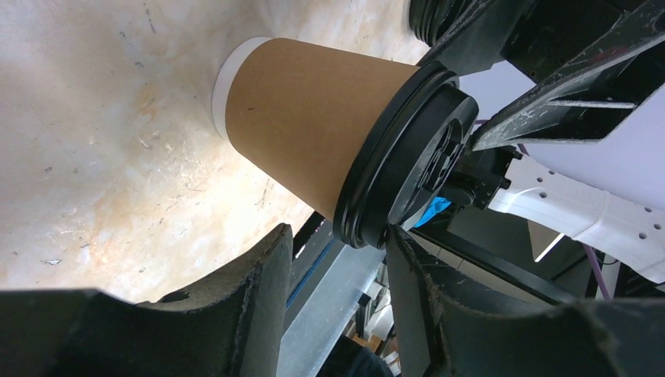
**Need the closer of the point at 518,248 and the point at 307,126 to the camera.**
point at 307,126

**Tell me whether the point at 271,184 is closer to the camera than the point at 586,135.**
no

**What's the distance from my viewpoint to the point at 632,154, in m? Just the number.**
0.60

